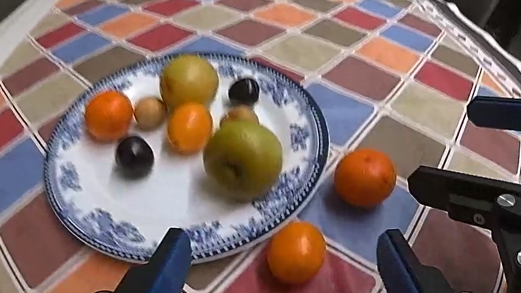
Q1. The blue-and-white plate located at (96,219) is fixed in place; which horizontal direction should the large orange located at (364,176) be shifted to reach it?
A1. Left.

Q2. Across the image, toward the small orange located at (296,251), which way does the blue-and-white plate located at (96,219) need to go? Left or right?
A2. Right.

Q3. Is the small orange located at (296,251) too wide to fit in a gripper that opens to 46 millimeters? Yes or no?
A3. No.

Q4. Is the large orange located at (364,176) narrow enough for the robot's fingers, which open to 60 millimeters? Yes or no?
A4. Yes.

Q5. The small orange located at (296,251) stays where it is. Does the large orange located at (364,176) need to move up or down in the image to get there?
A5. Down.

